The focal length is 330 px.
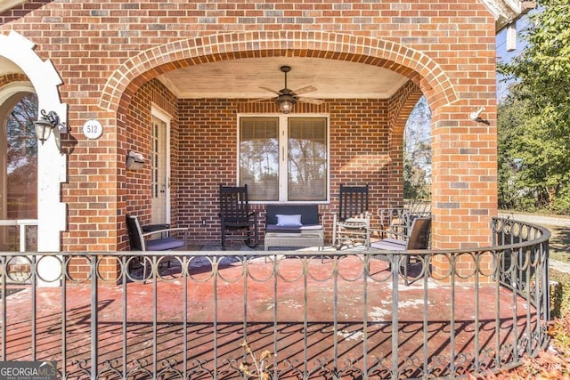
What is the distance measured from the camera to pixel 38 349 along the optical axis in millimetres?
2293

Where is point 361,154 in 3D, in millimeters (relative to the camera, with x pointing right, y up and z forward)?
(1551, 725, 6758)

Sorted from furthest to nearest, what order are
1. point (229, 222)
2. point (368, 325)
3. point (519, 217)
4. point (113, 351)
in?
point (519, 217) → point (229, 222) → point (368, 325) → point (113, 351)

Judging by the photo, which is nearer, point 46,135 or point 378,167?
point 46,135

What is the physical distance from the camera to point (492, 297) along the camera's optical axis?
3.38 m

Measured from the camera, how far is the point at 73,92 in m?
3.76

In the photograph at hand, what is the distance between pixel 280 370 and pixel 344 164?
5.13 metres

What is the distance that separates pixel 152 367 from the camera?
202 cm

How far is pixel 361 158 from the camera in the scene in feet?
22.2

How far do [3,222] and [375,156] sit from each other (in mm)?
6130

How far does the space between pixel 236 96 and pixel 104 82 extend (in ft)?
10.3

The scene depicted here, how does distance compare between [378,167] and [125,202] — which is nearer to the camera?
[125,202]

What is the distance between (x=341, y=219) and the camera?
6.52 meters

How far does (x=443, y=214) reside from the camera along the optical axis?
379 centimetres

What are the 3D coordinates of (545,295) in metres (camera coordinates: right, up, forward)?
(1.96, -0.80, 2.50)

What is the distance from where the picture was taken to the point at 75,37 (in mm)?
3791

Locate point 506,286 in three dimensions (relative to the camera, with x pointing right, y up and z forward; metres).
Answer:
(2.47, -1.07, 3.71)

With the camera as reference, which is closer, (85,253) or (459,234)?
(85,253)

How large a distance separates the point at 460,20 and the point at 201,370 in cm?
435

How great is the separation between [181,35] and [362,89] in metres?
3.74

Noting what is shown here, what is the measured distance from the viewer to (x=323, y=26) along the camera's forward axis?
380 centimetres

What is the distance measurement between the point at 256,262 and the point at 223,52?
112 inches

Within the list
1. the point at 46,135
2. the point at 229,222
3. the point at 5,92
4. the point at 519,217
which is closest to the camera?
the point at 46,135
